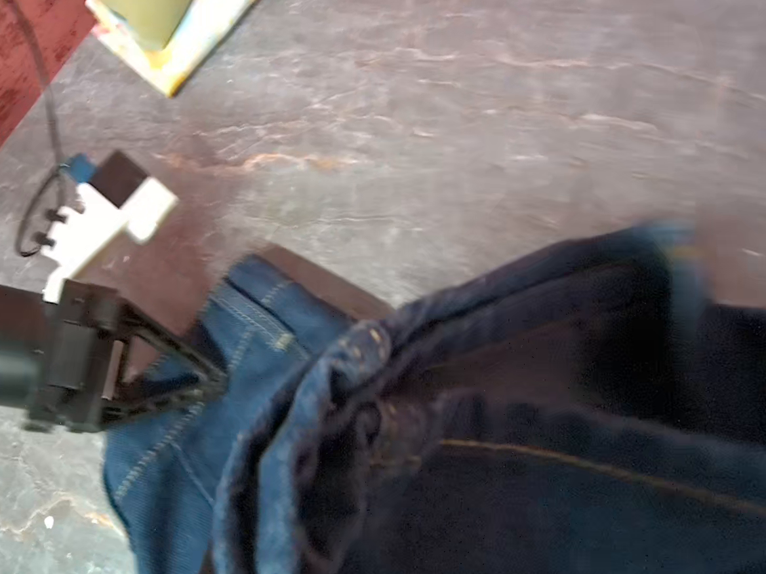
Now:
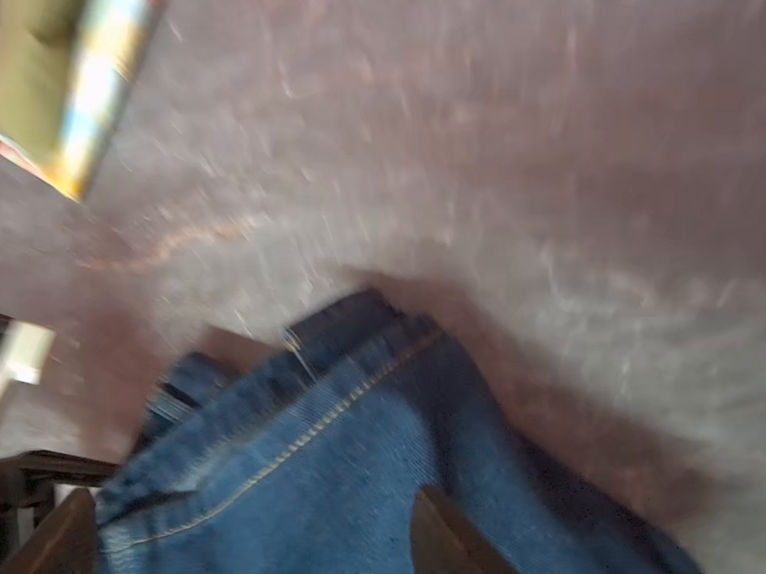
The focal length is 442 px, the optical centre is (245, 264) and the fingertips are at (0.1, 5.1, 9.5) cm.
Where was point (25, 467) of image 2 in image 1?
[127, 305]
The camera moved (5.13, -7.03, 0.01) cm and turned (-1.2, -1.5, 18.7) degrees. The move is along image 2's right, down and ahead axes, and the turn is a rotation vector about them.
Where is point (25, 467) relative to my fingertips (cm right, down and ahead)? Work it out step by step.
Same point in image 1: (127, 305)
Lens distortion: small, but non-square pixels can throw off triangulation
Depth ~ 23.2 cm
Right of the camera ~ -11.5 cm
Down from the camera ~ 10.0 cm
From the fingertips = (right, down, depth) - fingertips = (-11.5, 10.0, 23.2) - (0.1, 5.1, 9.5) = (-11.6, 4.9, 13.7) cm
Is that point where the fingertips would close? no
